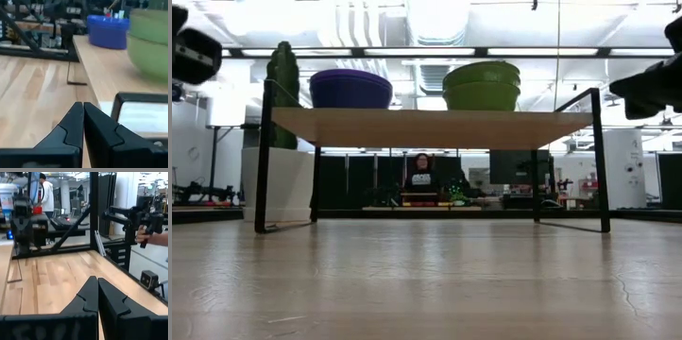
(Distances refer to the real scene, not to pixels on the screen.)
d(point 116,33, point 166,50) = 18.0 centimeters
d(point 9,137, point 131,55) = 24.6 centimeters
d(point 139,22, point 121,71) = 7.7 centimeters
